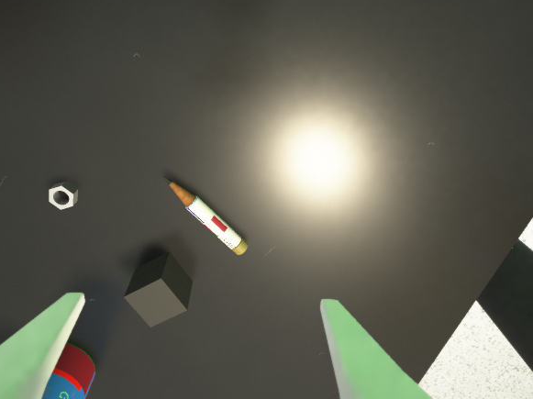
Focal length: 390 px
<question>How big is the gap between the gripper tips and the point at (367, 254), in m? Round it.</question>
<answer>The Euclidean distance from the gripper fingertips to the point at (367, 254) is 0.25 meters.</answer>
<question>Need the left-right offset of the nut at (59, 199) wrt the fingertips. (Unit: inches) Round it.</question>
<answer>The off-center distance of the nut at (59, 199) from the gripper centerline is 5 inches to the left.</answer>
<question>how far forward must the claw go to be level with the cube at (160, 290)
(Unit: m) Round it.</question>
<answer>The fingertips would draw even with the cube at (160, 290) after a forward move of 0.15 meters.</answer>
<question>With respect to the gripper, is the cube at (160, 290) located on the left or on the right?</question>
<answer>Relative to the gripper, the cube at (160, 290) is on the left.</answer>
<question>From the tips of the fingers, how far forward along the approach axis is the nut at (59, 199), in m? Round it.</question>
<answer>The fingertips would draw even with the nut at (59, 199) after a forward move of 0.18 meters.</answer>
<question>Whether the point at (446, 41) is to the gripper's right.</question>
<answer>yes</answer>
